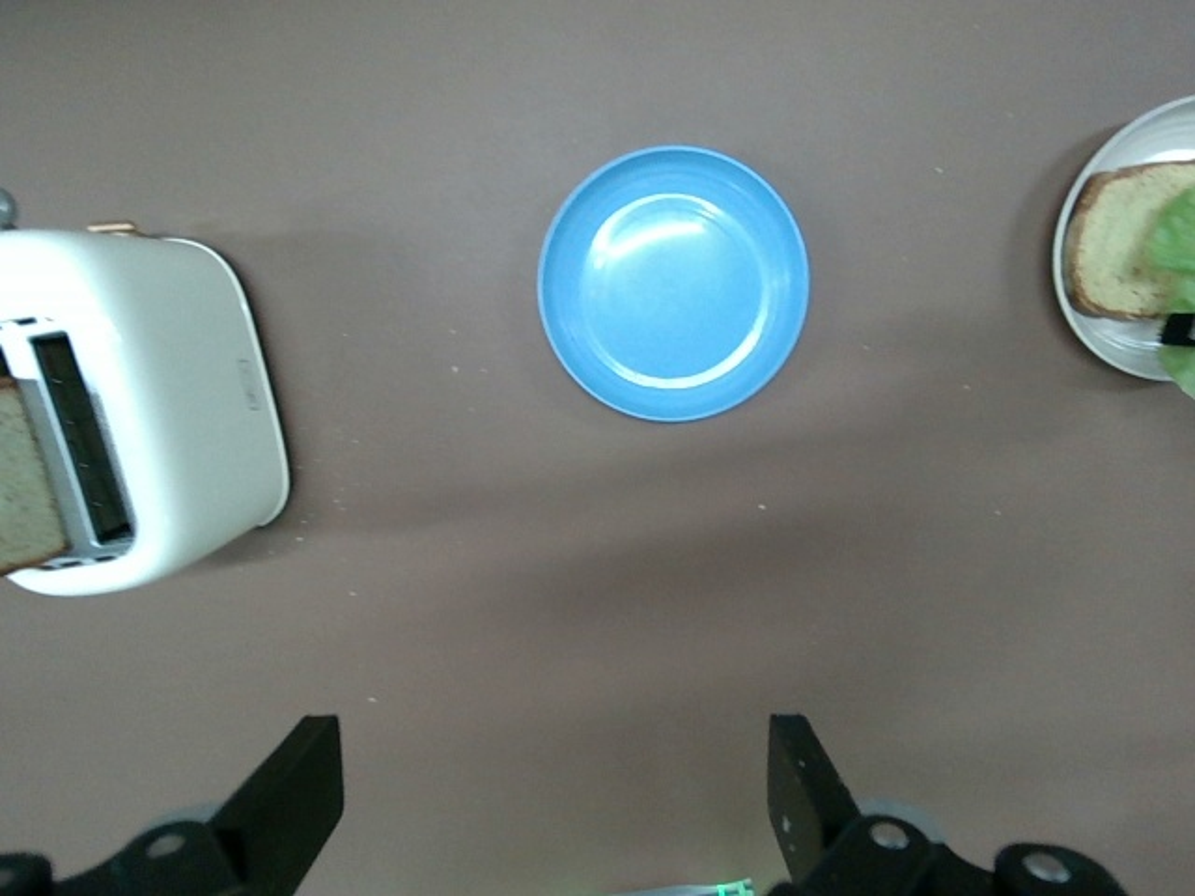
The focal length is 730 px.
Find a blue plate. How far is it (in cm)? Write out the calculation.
Location: (674, 262)
Edges: (577, 381), (770, 188)
Apparent span = sqrt((770 - 577)^2 + (381 - 188)^2) = 273 px
Real span: about 19.9 cm
Depth = focal length * real span / apparent span = 730 * 19.9 / 273 = 53.2 cm
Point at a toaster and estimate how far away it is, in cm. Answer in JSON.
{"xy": [131, 346], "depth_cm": 42.5}
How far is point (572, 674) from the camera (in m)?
0.63
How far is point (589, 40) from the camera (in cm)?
52.2
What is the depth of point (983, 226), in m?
0.54
